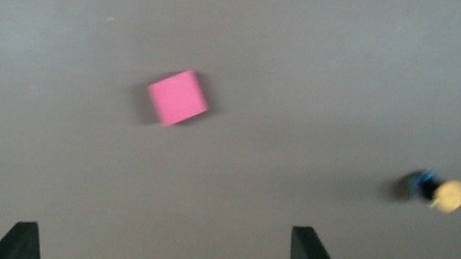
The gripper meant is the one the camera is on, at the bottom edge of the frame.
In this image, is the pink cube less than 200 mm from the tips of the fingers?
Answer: No
